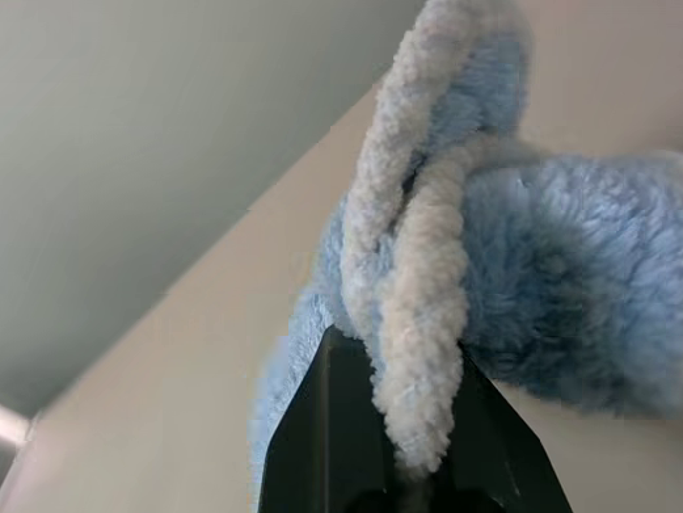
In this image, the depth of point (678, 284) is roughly 7 cm.
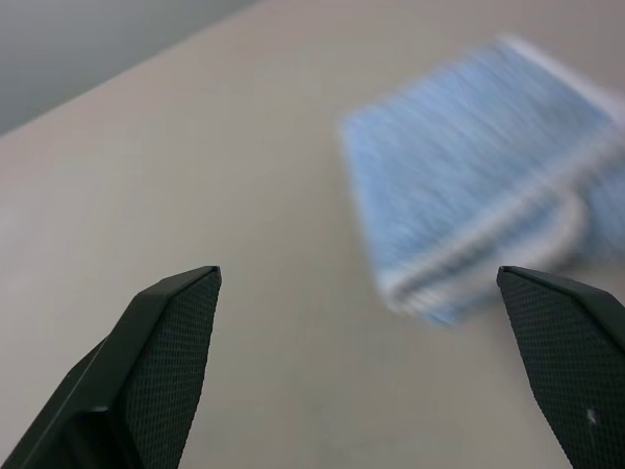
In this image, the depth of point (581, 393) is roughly 7 cm.
